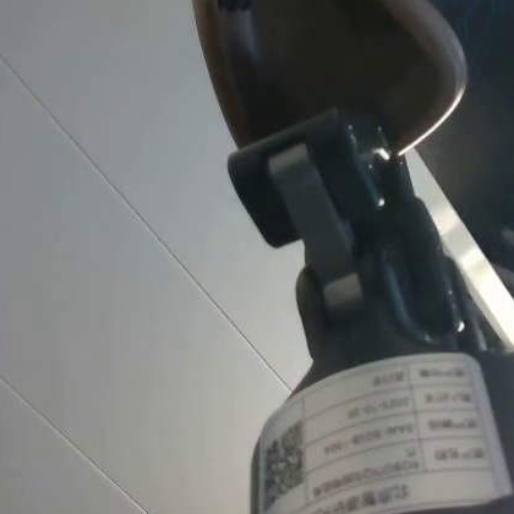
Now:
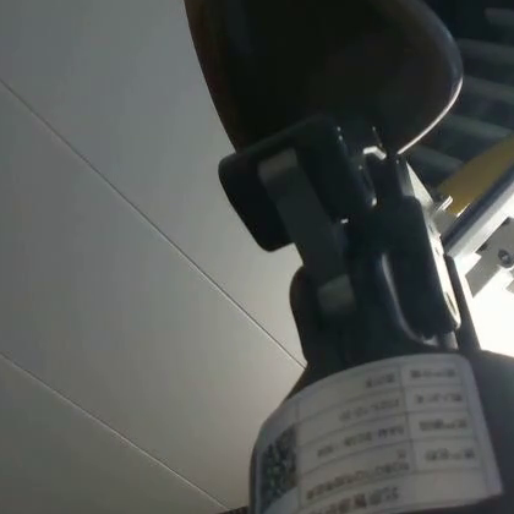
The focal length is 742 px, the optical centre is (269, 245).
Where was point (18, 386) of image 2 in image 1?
[92, 481]
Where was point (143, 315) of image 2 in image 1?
[222, 421]
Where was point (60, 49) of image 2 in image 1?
[170, 156]
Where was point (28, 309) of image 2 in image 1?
[111, 403]
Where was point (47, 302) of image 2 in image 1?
[129, 398]
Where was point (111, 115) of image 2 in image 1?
[211, 220]
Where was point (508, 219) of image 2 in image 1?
out of view
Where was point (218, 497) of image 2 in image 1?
out of view
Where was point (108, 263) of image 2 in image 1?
[192, 364]
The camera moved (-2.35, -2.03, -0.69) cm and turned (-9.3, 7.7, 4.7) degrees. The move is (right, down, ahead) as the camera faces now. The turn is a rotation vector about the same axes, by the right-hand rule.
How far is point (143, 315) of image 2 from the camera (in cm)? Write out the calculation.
In image 1: (222, 421)
Lens distortion: small
With the camera's turn undone = (222, 421) rotated by (9.3, -7.7, -4.7) degrees = (132, 307)
Disparity in x = 132 - 143 = -11 px
Pixels from centre = 132 - 269 = -137 px
Depth = (focal length · move right - pixels from centre · move ahead) / disparity = (742 · (-2.35) - (-137) · (-0.69)) / (-11) = (-1743.7 - 94.53) / (-11) = -1838.23 / (-11) = 167.1 cm
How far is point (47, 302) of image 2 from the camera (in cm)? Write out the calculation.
In image 1: (129, 398)
Lens distortion: small
With the camera's turn undone = (129, 398) rotated by (9.3, -7.7, -4.7) degrees = (35, 294)
Disparity in x = 35 - 47 = -12 px
Pixels from centre = 35 - 269 = -234 px
Depth = (focal length · move right - pixels from centre · move ahead) / disparity = (742 · (-2.35) - (-234) · (-0.69)) / (-12) = (-1743.7 - 161.46) / (-12) = -1905.16 / (-12) = 158.8 cm
